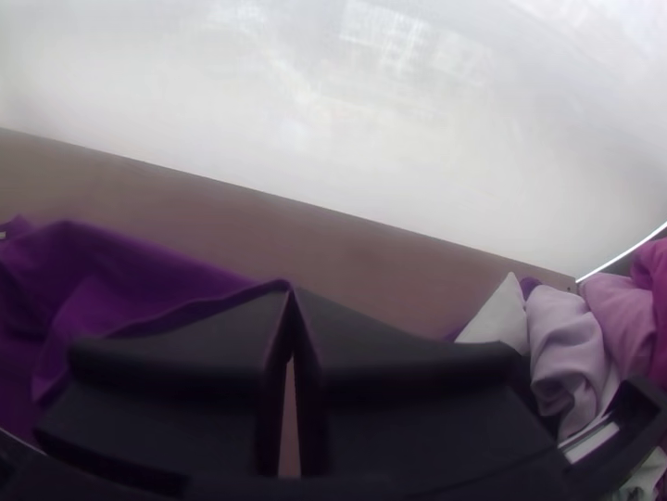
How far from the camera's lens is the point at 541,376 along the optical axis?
0.505ft

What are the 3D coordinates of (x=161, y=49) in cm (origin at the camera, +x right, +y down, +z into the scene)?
(-23.3, -27.5, 32.8)

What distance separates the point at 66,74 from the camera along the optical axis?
34.0 cm

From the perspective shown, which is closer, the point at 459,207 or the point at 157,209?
the point at 157,209

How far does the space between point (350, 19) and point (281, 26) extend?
8.5cm

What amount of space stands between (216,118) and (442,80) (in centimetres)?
27.8

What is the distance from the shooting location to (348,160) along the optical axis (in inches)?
13.39

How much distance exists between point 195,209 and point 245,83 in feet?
0.627

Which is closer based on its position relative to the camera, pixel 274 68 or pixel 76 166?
pixel 76 166

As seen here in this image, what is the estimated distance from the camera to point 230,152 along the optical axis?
0.321 metres

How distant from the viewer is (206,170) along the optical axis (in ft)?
1.064

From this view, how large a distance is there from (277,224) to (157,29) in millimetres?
333

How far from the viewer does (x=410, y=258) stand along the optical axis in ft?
0.993

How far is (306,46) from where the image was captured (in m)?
0.326

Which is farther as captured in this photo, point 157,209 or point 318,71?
point 318,71

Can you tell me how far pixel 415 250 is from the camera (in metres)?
0.307

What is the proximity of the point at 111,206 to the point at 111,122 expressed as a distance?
6.47 inches

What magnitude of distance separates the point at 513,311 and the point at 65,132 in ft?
1.940

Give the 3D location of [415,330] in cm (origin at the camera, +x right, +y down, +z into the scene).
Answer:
(7.4, 7.3, 27.5)

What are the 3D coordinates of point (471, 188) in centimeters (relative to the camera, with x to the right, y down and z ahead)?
(17.8, -7.4, 37.7)

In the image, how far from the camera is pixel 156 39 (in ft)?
1.042
